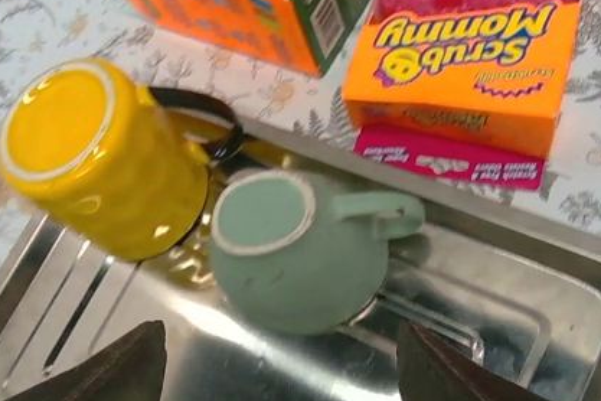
**Cutting the photo along a vertical line between the yellow mug located at 90,146 and the green mug located at 299,244, which half, left or right, would the green mug located at 299,244 end up in?**
right

**If the photo were flipped vertically, which side would the yellow mug located at 90,146 be on, right or left?**
left

